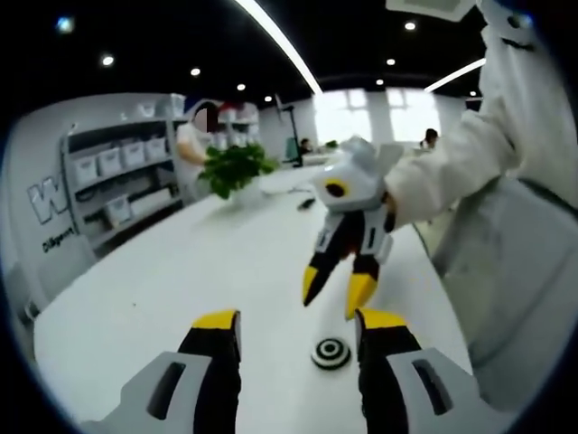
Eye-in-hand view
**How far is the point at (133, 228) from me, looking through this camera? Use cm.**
189 cm

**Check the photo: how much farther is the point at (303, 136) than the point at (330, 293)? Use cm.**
464 cm

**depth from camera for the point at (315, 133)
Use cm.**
482 cm

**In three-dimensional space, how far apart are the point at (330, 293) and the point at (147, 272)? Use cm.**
49 cm

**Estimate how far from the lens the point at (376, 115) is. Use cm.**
417 cm

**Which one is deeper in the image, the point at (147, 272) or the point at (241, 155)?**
the point at (241, 155)

